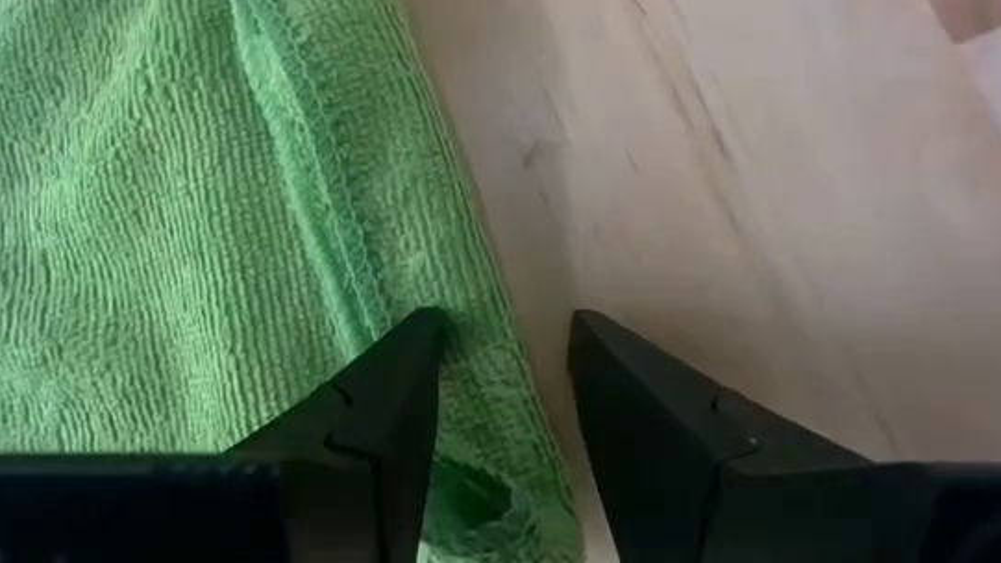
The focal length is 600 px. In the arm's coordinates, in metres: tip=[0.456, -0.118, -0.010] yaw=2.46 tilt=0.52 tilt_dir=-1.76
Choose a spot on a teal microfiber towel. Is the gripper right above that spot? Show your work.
Teal microfiber towel: pixel (167, 189)
Going straight down, the gripper lands at: (517, 340)
Offset right in the picture: about -0.074 m
Offset up in the picture: about 0.030 m
Picture right, in the arm's axes = (cos(yaw), sin(yaw)) = (cos(2.46), sin(2.46)) = (-0.777, 0.630)
Picture up, in the arm's axes = (-sin(yaw), cos(yaw)) = (-0.630, -0.777)
Move = offset right * picture right + offset up * picture up = -0.074 * (-0.777, 0.630) + 0.030 * (-0.630, -0.777) = (0.039, -0.070) m
Target = tip + move = (0.456, -0.118) + (0.039, -0.070) = (0.495, -0.188) m
Length of the move = sqrt(0.039^2 + (-0.070)^2) = 0.080 m
Lined up (within 0.02 m)? 0.080 >= 0.02, so no
